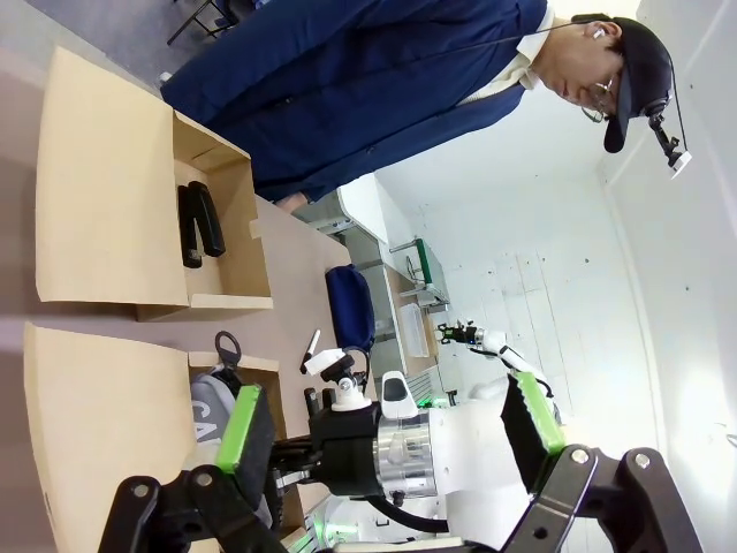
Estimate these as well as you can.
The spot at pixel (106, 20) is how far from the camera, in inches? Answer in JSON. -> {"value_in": 47.2}
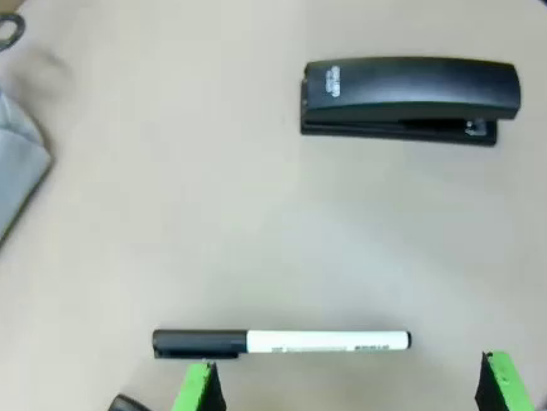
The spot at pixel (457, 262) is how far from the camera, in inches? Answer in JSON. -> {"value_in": 9.9}
